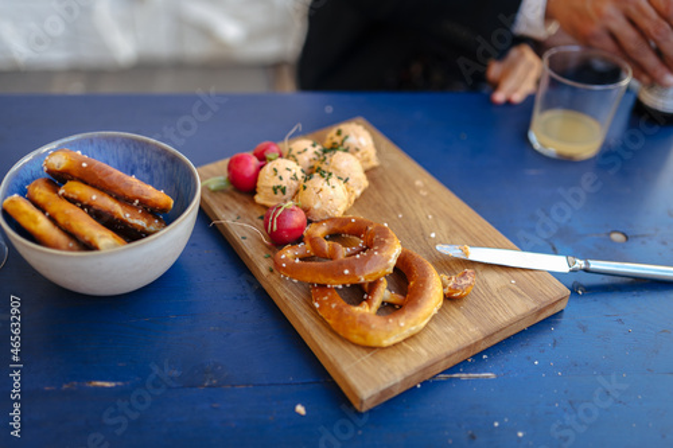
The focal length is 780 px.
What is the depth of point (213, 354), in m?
0.53
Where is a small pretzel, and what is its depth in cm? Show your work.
Position in the image: (377, 295)
Edges: (329, 323), (440, 288)
Apparent span = √((440 − 329)² + (323 − 288)²) = 116 px
Actual span ≈ 7.9 cm
Depth = focal length × actual span / apparent span = 780 × 7.9 / 116 = 53.1 cm
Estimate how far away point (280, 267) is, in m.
0.56
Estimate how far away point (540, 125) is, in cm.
76.6
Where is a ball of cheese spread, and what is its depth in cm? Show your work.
Position in the image: (345, 171)
Edges: (326, 152), (364, 190)
Apparent span = √((364 − 326)² + (190 − 152)²) = 54 px
Actual span ≈ 4.4 cm
Depth = focal length × actual span / apparent span = 780 × 4.4 / 54 = 63.6 cm
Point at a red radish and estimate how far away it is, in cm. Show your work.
Position in the image: (284, 224)
Edges: (269, 236), (300, 209)
Apparent span = √((300 − 269)² + (236 − 209)²) = 41 px
Actual span ≈ 3.1 cm
Depth = focal length × actual span / apparent span = 780 × 3.1 / 41 = 59.0 cm
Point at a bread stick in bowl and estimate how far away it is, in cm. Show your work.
Position in the image: (105, 179)
Edges: (47, 156), (171, 205)
Apparent span = √((171 − 47)² + (205 − 156)²) = 133 px
Actual span ≈ 9.1 cm
Depth = focal length × actual span / apparent span = 780 × 9.1 / 133 = 53.4 cm
